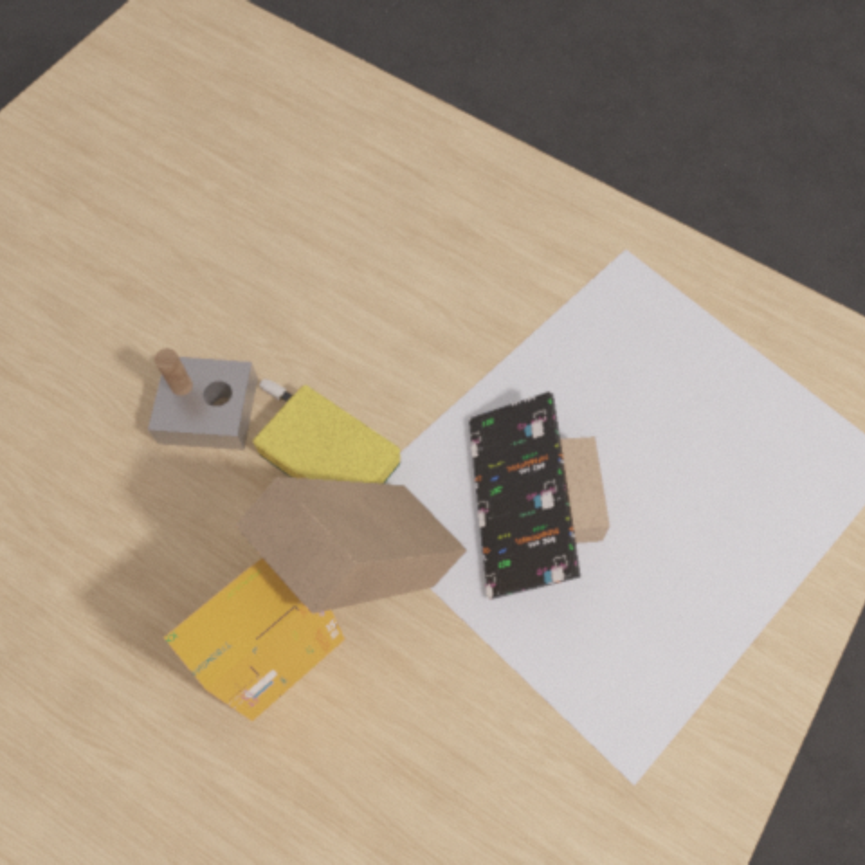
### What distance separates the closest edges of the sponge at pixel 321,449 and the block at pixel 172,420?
1.5 cm

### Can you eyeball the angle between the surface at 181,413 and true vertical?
90°

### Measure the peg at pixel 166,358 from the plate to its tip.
5.2 cm

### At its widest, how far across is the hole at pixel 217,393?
2.7 cm

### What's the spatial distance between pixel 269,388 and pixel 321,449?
9.6 cm

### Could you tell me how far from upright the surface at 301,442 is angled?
90°

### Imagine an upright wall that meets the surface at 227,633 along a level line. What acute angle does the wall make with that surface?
90°

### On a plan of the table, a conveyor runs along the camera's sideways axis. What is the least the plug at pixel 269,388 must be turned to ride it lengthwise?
32°

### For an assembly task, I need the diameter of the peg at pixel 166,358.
2.0 cm

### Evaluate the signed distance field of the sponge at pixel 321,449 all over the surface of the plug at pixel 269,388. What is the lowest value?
0.7 cm

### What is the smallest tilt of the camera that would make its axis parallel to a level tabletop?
65°

